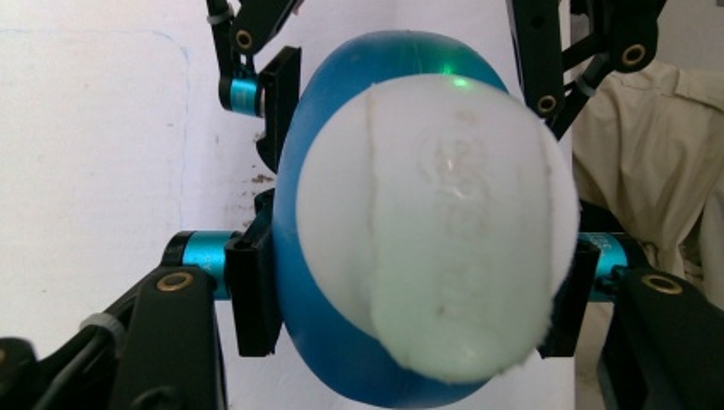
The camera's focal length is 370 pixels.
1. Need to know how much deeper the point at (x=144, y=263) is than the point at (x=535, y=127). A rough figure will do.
218 mm.
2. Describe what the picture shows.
Black robotic gripper fingers with bright blue joints surround a rounded blue and white object over a white surface, with beige fabric at the right.
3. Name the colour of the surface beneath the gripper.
White
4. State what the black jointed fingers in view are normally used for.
They are used for gripping and holding objects.
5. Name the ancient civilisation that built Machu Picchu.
The Inca
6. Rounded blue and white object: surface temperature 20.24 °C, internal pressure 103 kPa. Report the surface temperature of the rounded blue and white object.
Its surface temperature is 20.24 °C.
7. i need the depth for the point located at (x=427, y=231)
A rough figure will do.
58 mm.
